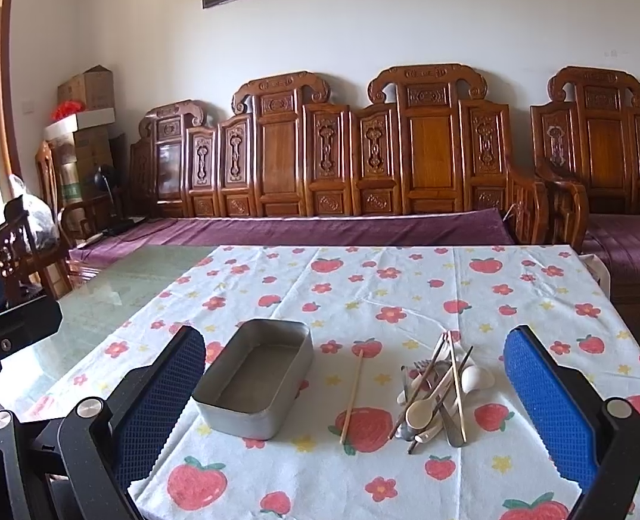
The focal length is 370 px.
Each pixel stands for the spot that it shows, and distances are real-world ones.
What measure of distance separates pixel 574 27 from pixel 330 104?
1.206 m

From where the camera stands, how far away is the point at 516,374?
0.334 ft

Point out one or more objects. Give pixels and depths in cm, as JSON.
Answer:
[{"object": "single wooden chopstick", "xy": [353, 392], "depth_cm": 50.2}, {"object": "strawberry-print tablecloth", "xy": [394, 494], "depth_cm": 33.9}, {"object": "empty metal tin", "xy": [255, 385], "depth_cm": 53.8}, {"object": "carved wooden sofa", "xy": [358, 178], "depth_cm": 158.5}]

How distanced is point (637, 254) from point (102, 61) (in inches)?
119.23

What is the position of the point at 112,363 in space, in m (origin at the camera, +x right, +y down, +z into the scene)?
(-0.400, 0.205, 0.607)

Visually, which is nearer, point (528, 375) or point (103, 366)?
point (528, 375)

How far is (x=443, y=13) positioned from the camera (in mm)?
1269

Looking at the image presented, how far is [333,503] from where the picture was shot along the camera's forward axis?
341 mm

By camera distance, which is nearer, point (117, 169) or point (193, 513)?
point (193, 513)

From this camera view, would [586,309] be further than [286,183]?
No

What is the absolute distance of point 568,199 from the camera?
0.945m

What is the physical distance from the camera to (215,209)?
186.7 centimetres

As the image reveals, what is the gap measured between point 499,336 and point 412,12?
1.437 meters

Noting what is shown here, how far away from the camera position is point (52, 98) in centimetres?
190.1

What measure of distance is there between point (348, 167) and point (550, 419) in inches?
62.20

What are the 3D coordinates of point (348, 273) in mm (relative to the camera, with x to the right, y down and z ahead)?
(67, 31, 856)

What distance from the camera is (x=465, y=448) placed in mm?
377

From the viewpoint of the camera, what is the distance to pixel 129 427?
74 mm
